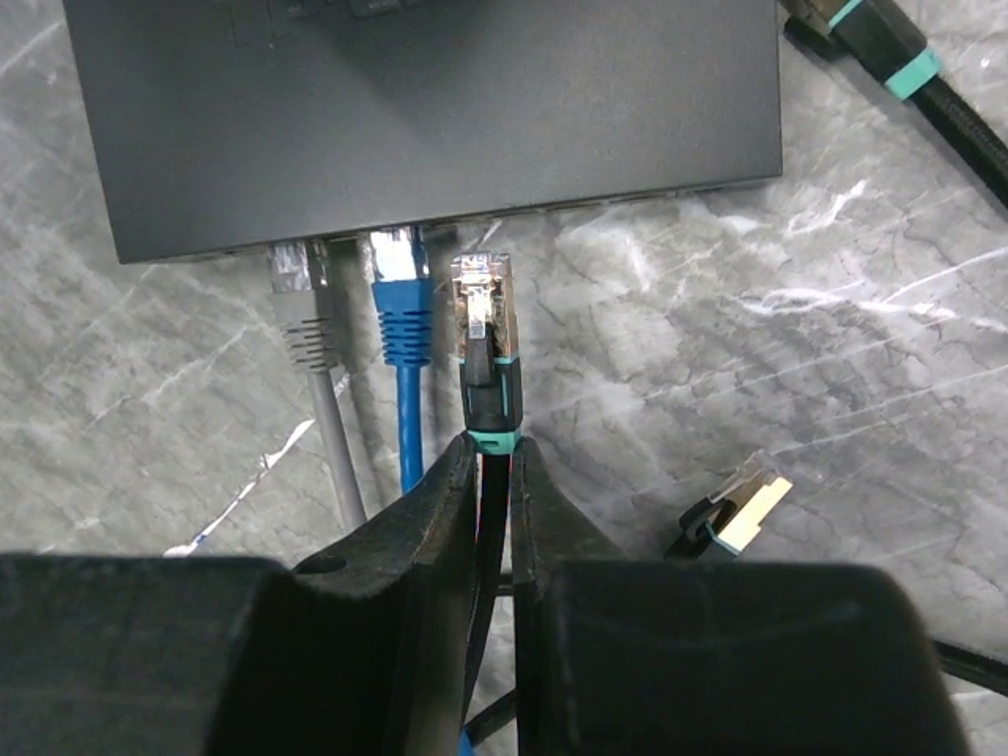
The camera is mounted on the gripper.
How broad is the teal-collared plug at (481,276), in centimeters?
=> around 1.3 centimeters
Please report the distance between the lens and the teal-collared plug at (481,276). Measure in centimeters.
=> around 12.6 centimeters
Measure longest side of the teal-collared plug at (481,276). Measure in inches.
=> around 1.7 inches
